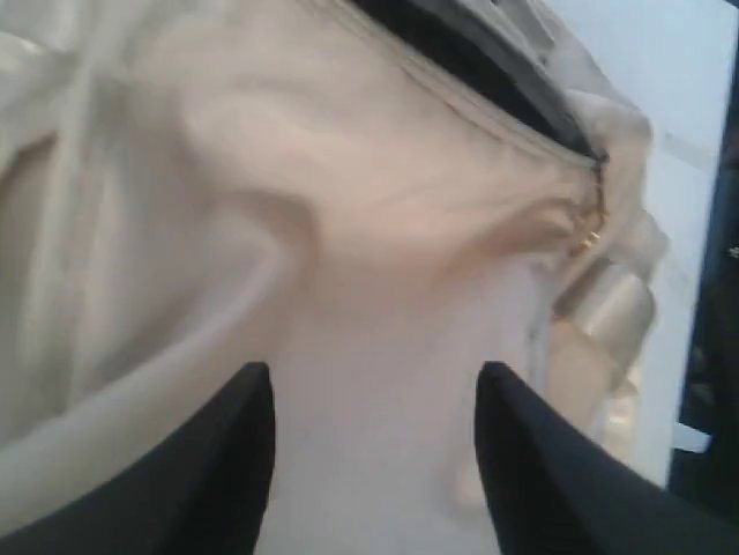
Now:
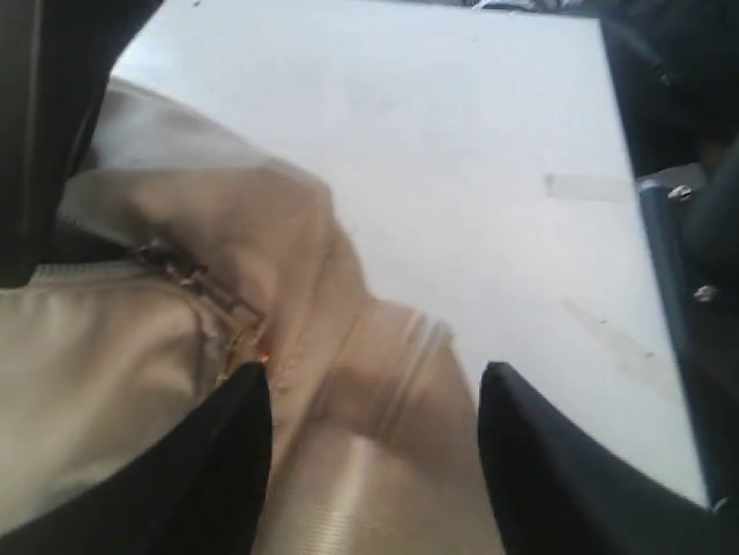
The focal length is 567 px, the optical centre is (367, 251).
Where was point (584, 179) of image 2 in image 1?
[686, 145]
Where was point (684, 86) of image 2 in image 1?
out of view
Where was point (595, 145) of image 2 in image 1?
[700, 119]
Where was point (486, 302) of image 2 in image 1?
hidden
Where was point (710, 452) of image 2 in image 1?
[713, 352]
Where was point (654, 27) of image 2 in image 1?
out of view
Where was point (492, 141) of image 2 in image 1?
[631, 90]
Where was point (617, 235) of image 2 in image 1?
[697, 196]
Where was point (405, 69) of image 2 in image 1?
out of view
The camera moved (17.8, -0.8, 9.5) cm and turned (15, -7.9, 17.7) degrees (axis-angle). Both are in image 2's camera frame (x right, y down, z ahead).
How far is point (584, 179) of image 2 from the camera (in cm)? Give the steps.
In image 1: (686, 145)
Lens distortion: small
Without the rotation = (686, 145) rotated by (-15, 7.9, -17.7) degrees = (754, 181)
Shift in x = 754 - 584 = 170 px
Pixels from centre = 754 - 367 = 387 px
Depth = (focal length × move right - pixels from centre × move ahead) / shift = (567 × 17.8 - 387 × 9.5) / 170 = (10092.6 - 3676.5) / 170 = 6416.1 / 170 = 37.7 cm
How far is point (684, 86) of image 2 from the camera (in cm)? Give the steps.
In image 1: out of view, so can't triangulate
Depth by eye ≈ 45.9 cm
